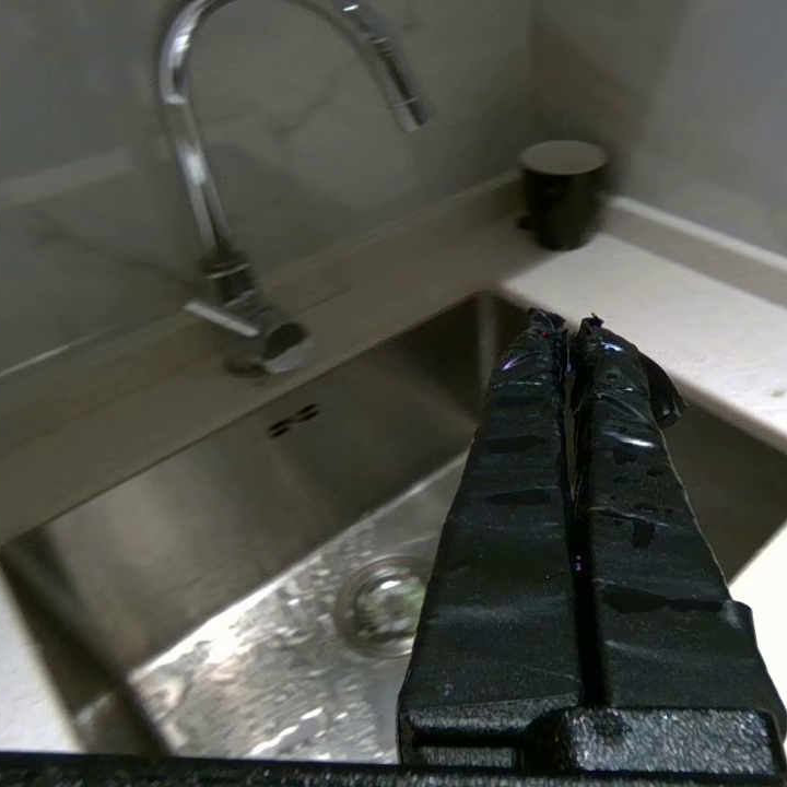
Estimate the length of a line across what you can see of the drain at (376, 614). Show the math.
Real span ≈ 10.5 cm
Opposite edges: (367, 655), (389, 558)
Apparent span = sqrt((389 - 367)^2 + (655 - 558)^2) = 99 px
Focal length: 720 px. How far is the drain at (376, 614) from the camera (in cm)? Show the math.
Distance = focal length * real span / apparent span = 720 * 10.5 / 99 = 76.4 cm
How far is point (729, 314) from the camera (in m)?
0.710
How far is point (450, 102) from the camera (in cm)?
77.4
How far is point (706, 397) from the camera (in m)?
0.624
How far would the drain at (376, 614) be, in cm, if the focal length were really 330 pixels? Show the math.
Distance = focal length * real span / apparent span = 330 * 10.5 / 99 = 35.0 cm
